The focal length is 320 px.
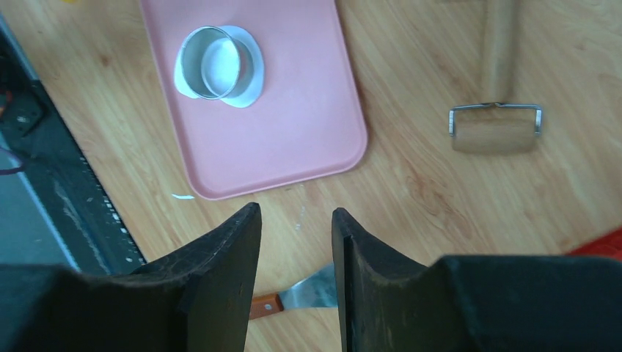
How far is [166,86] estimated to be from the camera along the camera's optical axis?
14.99 inches

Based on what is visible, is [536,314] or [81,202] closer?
[536,314]

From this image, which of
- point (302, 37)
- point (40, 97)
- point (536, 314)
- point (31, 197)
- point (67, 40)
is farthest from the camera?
point (31, 197)

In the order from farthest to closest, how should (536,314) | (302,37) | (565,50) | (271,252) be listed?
(271,252)
(302,37)
(565,50)
(536,314)

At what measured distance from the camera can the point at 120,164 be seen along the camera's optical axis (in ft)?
1.405

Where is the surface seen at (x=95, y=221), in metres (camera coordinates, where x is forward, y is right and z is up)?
(0.457, -0.310, -0.069)

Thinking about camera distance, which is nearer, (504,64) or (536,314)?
(536,314)

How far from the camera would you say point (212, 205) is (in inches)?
15.42

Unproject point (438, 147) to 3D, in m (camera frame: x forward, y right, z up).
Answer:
(0.302, 0.125, 0.026)

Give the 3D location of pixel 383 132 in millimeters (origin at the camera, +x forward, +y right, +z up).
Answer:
(316, 76, 42)

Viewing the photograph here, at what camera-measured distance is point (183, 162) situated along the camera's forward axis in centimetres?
38.3

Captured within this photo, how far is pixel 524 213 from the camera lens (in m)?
0.288

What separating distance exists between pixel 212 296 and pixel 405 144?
0.268 meters

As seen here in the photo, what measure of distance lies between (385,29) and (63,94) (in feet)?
1.466

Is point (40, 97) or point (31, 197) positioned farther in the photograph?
point (31, 197)

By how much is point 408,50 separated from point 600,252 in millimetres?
237

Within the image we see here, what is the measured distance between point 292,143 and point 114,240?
31.0 cm

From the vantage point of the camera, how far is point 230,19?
348 mm

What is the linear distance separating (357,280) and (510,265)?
0.054m

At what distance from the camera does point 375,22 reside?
30.3 cm

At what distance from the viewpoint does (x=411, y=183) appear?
315mm

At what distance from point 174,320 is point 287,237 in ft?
1.009

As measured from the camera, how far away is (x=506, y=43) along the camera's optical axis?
0.269 m
